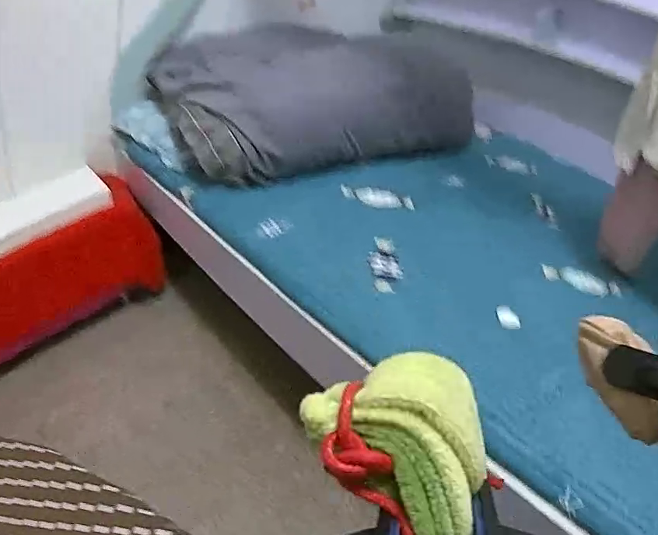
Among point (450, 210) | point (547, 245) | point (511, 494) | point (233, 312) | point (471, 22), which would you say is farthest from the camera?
point (471, 22)

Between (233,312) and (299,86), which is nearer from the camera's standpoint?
(299,86)

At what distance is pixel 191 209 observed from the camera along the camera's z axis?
3.619 ft

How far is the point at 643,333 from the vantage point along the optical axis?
2.453ft

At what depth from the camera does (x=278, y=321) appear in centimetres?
88.8

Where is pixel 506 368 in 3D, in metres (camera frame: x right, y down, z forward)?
(0.263, 0.146, 0.662)

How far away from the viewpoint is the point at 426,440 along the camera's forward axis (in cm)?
9.3

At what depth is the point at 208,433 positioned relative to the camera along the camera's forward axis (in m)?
1.060

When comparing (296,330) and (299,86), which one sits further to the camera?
(299,86)

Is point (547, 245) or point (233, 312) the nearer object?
point (547, 245)

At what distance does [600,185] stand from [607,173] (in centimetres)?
7.6

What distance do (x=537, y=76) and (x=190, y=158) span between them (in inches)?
45.88

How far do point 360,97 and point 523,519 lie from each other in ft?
3.434

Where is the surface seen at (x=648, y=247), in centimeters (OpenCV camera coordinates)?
(62.7, -7.0, 80.7)

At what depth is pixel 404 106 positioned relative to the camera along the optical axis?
126.8cm

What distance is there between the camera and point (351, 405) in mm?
104

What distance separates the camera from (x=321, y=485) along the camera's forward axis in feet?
3.103

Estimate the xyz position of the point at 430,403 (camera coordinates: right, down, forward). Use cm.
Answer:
(2.2, 2.9, 9.7)

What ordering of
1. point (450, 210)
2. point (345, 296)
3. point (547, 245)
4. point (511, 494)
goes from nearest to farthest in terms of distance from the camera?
point (511, 494) < point (345, 296) < point (547, 245) < point (450, 210)

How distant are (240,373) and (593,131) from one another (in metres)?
1.336

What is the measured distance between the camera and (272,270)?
87.8 cm

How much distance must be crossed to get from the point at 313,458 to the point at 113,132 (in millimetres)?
1208

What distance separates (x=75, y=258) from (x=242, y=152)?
1.841ft
